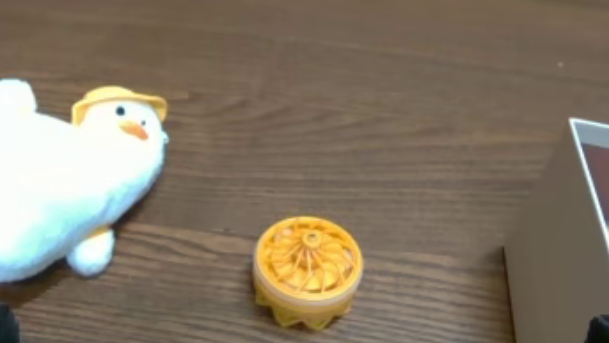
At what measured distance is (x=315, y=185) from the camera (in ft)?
1.140

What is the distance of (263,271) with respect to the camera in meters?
0.268

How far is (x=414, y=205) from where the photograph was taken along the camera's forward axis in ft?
1.132

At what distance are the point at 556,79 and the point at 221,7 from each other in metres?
0.290

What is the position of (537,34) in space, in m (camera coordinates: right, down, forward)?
(0.217, -0.128, 0.529)

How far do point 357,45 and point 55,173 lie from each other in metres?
0.292

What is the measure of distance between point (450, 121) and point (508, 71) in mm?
101

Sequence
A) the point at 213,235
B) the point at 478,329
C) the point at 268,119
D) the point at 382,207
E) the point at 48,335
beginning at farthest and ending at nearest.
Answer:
the point at 268,119
the point at 382,207
the point at 213,235
the point at 478,329
the point at 48,335

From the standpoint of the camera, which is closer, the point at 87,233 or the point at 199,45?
the point at 87,233

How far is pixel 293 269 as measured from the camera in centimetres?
27.1

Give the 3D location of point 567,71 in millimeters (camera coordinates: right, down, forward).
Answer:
(224, -85, 485)

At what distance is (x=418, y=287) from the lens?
30.1 centimetres

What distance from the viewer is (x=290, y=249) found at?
11.01 inches

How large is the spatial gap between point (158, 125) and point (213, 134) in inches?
2.15

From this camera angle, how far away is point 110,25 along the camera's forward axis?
45.1 centimetres

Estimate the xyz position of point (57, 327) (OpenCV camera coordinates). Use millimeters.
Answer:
(-110, 69, 260)

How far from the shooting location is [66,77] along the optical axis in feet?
1.296

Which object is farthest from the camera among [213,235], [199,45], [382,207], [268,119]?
[199,45]

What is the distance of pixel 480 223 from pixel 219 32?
256mm

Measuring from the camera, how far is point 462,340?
28.2cm

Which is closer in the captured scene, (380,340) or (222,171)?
(380,340)

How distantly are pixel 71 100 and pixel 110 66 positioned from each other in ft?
0.149
